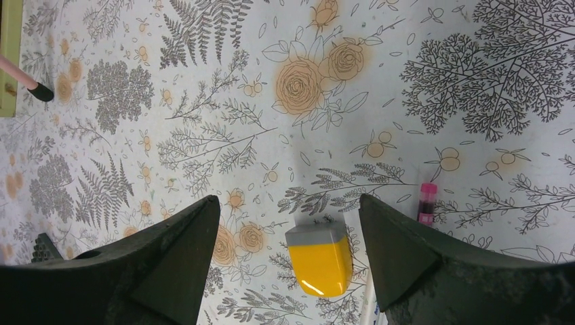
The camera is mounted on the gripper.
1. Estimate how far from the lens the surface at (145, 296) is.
Maybe 7.6 cm.
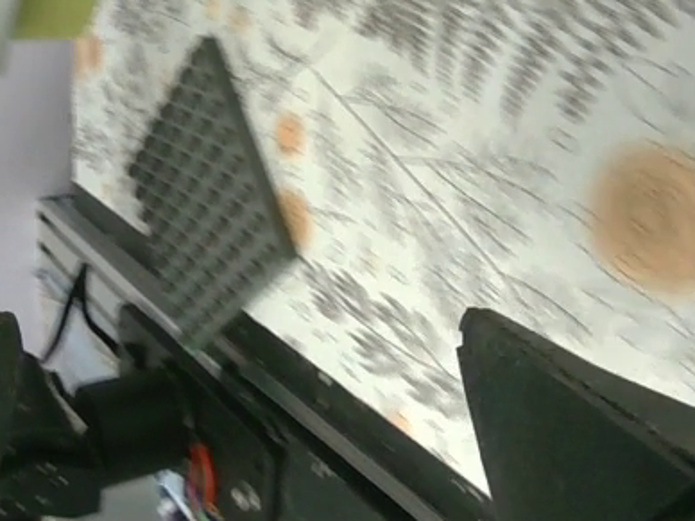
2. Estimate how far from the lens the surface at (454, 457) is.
Maybe 29.6 cm.
